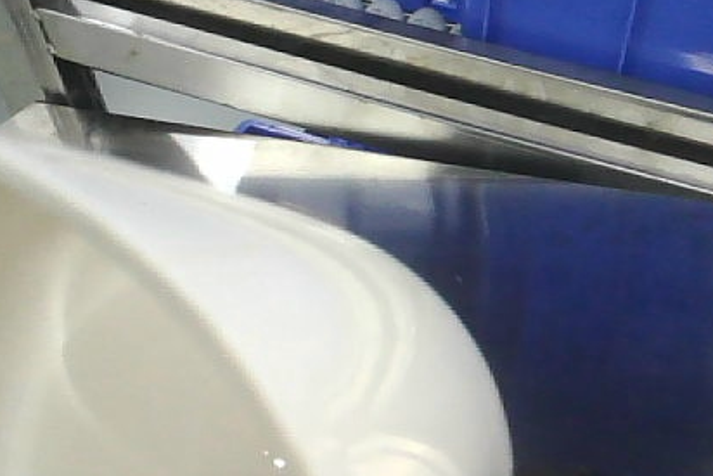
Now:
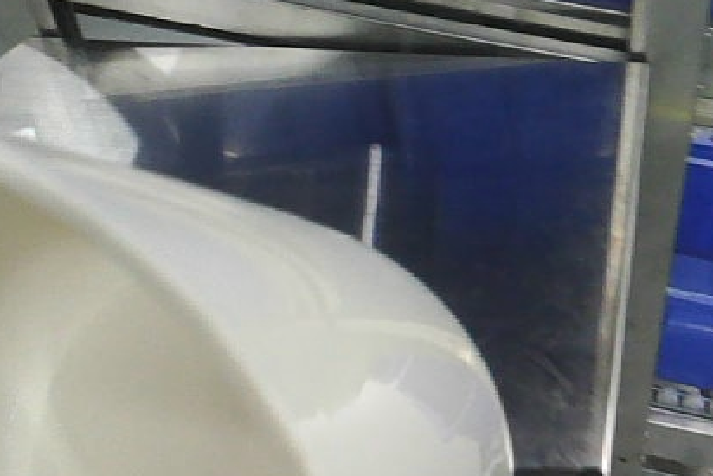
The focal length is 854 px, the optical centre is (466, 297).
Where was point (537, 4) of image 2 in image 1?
[677, 110]
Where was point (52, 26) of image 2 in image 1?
[60, 90]
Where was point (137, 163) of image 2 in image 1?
hidden
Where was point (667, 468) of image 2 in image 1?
out of view
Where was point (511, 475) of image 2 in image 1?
on the gripper
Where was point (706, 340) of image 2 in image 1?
out of view
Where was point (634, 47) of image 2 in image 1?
out of view
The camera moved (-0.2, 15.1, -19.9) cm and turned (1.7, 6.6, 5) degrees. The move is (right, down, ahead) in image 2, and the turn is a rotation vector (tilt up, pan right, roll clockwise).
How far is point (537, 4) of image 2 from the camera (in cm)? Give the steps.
In image 1: (677, 110)
Lens distortion: small
With the camera's turn undone = (677, 110) rotated by (-1.7, -6.6, -5) degrees = (559, 127)
Disparity in y = 127 - 4 = 123 px
Pixels from centre = 127 - 297 = -170 px
Depth = (focal length * move down - pixels from centre * move ahead) / disparity = (854 * 15.1 - (-170) * (-19.9)) / 123 = (12895.4 - 3383) / 123 = 9512.4 / 123 = 77.3 cm
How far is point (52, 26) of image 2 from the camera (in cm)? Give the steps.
In image 1: (60, 90)
Lens distortion: small
With the camera's turn undone = (60, 90) rotated by (-1.7, -6.6, -5) degrees = (-82, 147)
Disparity in x = -82 - 52 = -134 px
Pixels from centre = -82 - 466 = -548 px
Depth = (focal length * move right - pixels from centre * move ahead) / disparity = (854 * (-0.2) - (-548) * (-19.9)) / (-134) = (-170.8 - 10905.2) / (-134) = -11076 / (-134) = 82.7 cm
